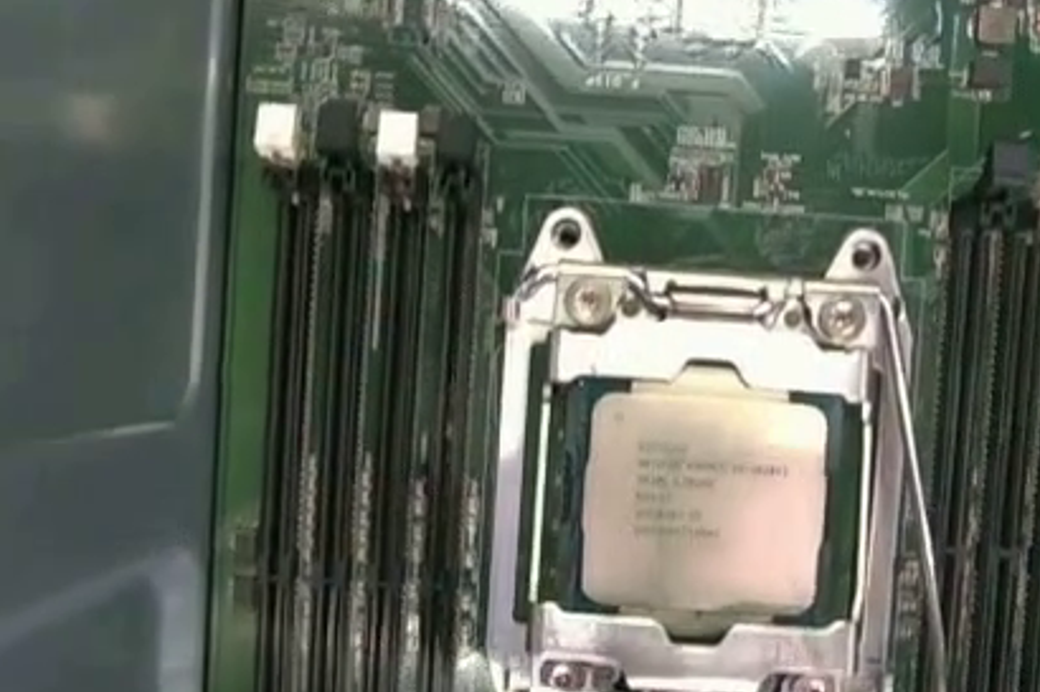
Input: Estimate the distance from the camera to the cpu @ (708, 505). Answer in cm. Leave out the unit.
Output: 18.5
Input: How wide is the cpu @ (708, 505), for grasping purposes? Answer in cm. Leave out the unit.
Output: 4.4
